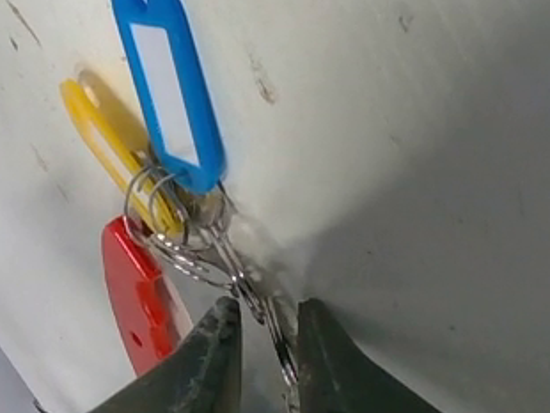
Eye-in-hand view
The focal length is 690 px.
<question>Taking depth into account, what's the distance between the surface at x=86, y=174 and the surface at x=238, y=295? (in mm)</question>
<answer>76 millimetres</answer>
<question>How far does the surface at x=242, y=62 lie from the point of view of this shot? (in mm)</question>
<answer>121 millimetres</answer>
<question>The surface at x=510, y=272 is how far from the camera? (in mm)</question>
<answer>98 millimetres</answer>
<question>the camera and the surface at x=86, y=174 less than 390 millimetres apart? (yes/no)</question>
<answer>Yes</answer>
<question>Compared to the surface at x=513, y=236, how much farther from the lens is the surface at x=261, y=298? (in mm)</question>
<answer>69 millimetres</answer>
<question>depth of the surface at x=238, y=295
(in mm)</question>
<answer>168 millimetres</answer>
